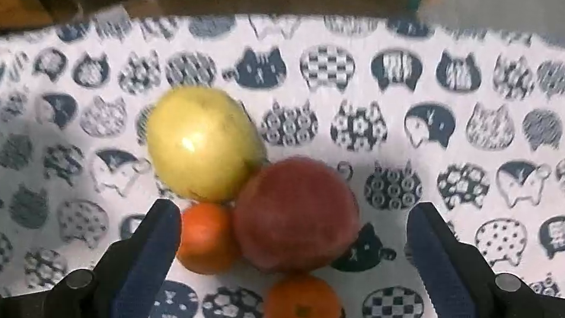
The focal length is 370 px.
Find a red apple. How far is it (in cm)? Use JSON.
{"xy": [296, 218], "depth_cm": 17.9}
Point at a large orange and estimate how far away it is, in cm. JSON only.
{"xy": [303, 309], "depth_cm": 18.1}
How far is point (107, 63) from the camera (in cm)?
29.0
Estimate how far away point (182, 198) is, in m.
0.246
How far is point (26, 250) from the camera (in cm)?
21.5
